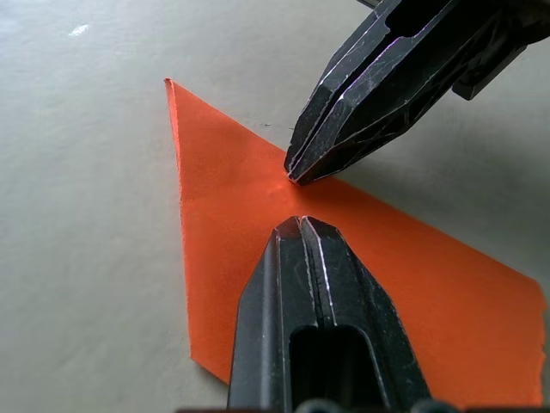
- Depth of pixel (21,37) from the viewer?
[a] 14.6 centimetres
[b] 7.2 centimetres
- a
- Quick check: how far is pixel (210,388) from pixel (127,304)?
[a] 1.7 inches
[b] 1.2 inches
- b
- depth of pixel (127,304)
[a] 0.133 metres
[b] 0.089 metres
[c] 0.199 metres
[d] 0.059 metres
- b
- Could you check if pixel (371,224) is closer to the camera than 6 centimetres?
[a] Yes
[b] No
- b
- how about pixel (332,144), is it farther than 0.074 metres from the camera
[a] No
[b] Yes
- b
